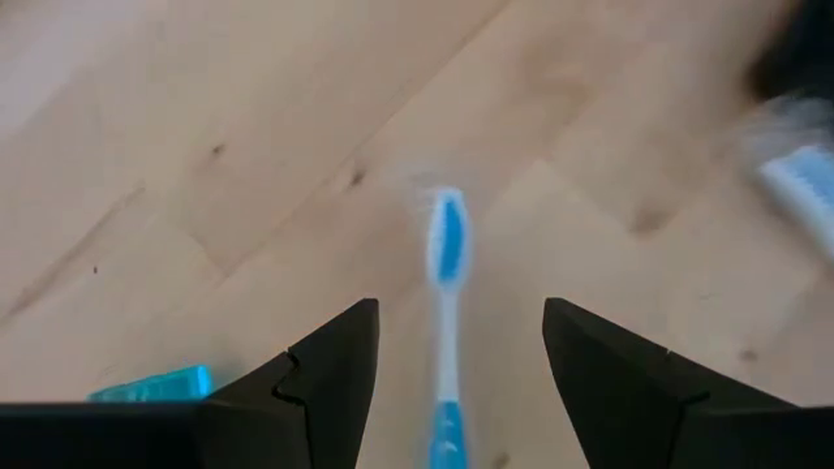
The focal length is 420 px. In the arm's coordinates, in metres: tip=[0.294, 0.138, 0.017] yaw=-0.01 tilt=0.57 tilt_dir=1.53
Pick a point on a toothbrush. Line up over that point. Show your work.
Toothbrush: at (447, 249)
Going straight down, the gripper lands at: (451, 316)
Gap right in the image ≈ 0.000 m
Gap up in the image ≈ 0.022 m
Image right, in the arm's axes = (cos(yaw), sin(yaw)) = (cos(-0.01), sin(-0.01)) = (1.000, -0.010)
Image up, in the arm's axes = (-sin(yaw), cos(yaw)) = (0.010, 1.000)
Move = gap right × image right + gap up × image up = 0.000 × (1.000, -0.010) + 0.022 × (0.010, 1.000) = (0.000, 0.022) m
Target = tip + move = (0.294, 0.138) + (0.000, 0.022) = (0.294, 0.160) m
Distance to move = √(0.000² + 0.022²) = 0.022 m
Lined up before moving (within 0.02 m)? 0.022 ≥ 0.02, so no
